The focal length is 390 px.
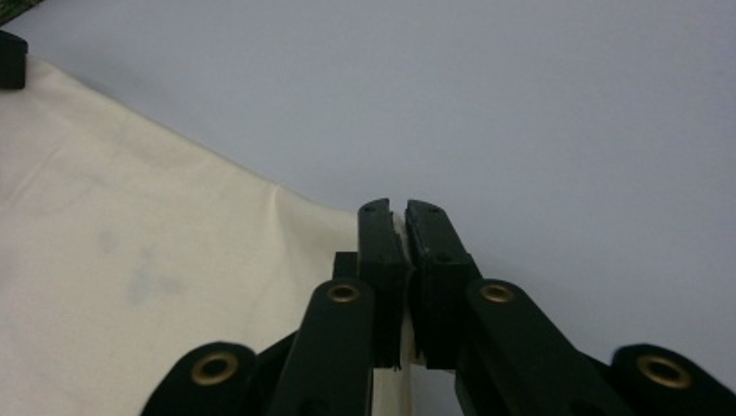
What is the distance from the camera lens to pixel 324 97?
8.21 inches

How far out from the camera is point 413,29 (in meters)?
0.233

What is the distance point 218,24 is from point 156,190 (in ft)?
0.457

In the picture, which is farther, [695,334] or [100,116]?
[100,116]

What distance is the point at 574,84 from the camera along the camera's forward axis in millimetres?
194

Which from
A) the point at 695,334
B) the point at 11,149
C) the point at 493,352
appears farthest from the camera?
the point at 11,149

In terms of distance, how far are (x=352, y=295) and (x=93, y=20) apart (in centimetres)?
33.0

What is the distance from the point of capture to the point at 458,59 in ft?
0.700

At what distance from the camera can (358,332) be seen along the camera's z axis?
0.060 meters

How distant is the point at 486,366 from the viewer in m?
0.061

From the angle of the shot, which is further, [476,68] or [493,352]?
[476,68]

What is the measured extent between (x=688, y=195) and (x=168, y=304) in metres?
0.211

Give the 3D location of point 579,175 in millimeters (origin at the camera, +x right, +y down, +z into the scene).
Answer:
(90, -14, 166)

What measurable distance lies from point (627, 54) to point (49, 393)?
297 mm

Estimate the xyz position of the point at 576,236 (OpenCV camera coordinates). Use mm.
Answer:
(81, 11, 151)

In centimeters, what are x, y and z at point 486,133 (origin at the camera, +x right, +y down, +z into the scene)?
(5.6, -3.5, 18.3)

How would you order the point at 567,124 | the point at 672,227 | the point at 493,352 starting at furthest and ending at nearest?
1. the point at 567,124
2. the point at 672,227
3. the point at 493,352

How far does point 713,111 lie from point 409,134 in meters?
0.137

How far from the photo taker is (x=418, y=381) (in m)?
0.107

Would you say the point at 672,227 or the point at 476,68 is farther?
the point at 476,68

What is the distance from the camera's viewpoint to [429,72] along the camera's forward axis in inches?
8.29

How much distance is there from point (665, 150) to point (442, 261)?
149 millimetres

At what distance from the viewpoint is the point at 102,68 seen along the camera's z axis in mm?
248
